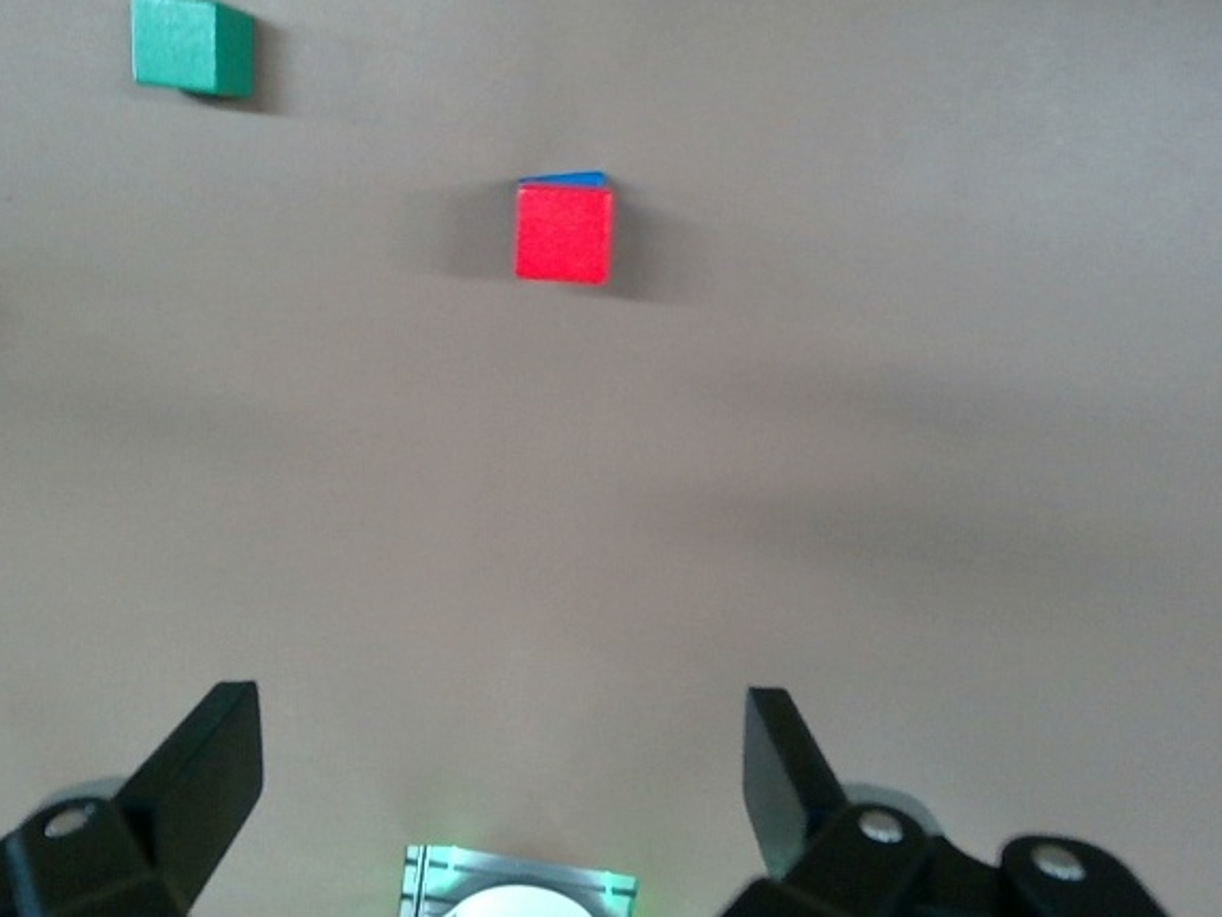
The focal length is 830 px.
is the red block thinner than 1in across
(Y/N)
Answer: N
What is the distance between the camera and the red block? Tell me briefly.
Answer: Depth: 17.3in.
